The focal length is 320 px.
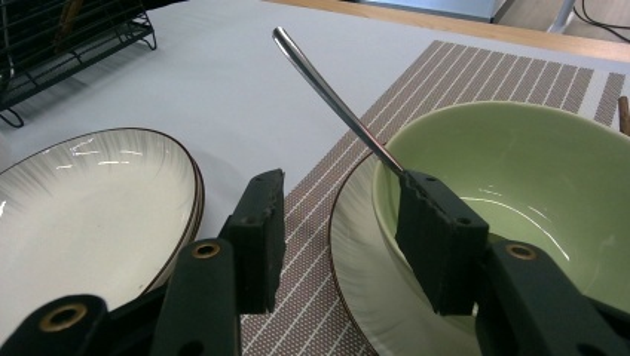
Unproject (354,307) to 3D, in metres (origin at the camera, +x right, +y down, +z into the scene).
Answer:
(0.020, 0.062, 0.154)

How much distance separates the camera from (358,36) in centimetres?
39.6

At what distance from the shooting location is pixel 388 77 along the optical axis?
329mm

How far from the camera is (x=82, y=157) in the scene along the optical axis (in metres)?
0.26

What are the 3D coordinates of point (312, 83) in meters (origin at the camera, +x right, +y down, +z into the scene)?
(0.000, -0.043, 0.147)

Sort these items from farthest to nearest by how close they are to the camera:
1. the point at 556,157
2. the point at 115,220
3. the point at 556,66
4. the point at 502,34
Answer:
the point at 502,34 > the point at 556,66 > the point at 115,220 > the point at 556,157

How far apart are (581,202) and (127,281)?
0.26 m

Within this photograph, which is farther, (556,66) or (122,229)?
(556,66)

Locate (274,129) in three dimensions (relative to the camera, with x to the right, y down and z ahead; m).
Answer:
(-0.036, -0.045, 0.298)

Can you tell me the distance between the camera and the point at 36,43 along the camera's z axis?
0.38m

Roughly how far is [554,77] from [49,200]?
0.45 metres

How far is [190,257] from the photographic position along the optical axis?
6.6 centimetres

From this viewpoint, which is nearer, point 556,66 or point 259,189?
point 259,189

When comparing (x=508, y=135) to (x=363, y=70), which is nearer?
(x=508, y=135)

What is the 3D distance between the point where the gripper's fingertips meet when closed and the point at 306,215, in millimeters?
119

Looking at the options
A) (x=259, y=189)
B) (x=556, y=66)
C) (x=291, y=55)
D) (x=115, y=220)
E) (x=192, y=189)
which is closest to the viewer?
(x=259, y=189)

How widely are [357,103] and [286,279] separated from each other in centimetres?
18.3

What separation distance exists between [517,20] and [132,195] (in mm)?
1966

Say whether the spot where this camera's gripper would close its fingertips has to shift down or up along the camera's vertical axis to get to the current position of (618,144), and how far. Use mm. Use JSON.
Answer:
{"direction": "up", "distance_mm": 23}

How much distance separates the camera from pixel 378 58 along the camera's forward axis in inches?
14.00

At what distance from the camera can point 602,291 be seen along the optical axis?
147 mm

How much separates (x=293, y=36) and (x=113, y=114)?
9.25 inches

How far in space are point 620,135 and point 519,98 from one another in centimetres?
15.1

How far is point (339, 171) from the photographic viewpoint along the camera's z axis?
0.831 ft

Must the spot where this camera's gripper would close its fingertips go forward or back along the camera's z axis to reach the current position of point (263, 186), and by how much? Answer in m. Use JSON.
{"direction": "back", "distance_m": 0.019}

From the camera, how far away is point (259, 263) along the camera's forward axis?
0.249ft

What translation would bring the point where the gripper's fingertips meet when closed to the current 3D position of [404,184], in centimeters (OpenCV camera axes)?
(1.8, -0.6, -1.6)
